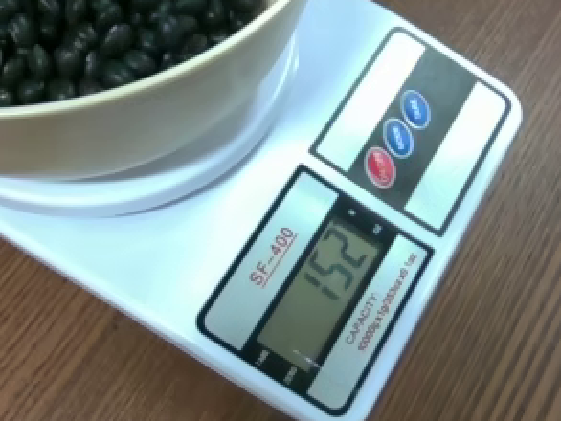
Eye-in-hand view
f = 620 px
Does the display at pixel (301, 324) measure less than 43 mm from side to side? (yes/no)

yes

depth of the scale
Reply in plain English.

The scale sits about 208 mm away.

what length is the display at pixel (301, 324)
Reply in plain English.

Roughly 50 mm at its longest.

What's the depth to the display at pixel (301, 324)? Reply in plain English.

That's 203 mm.

